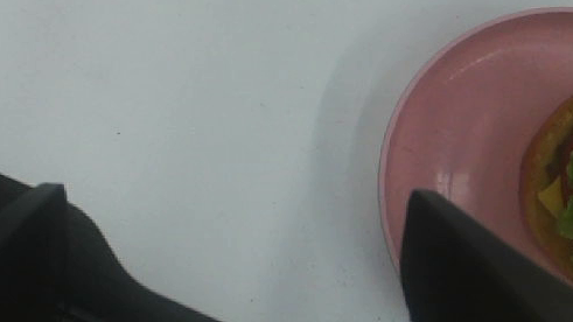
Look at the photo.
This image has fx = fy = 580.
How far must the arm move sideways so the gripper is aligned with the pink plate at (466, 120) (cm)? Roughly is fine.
I'd say 12 cm right.
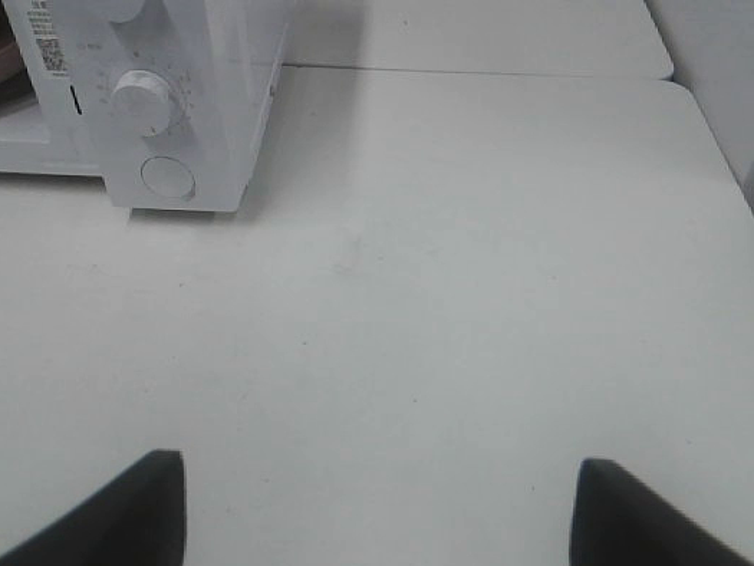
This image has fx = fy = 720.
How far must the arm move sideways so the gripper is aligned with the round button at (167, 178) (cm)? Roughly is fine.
I'd say 14 cm left.
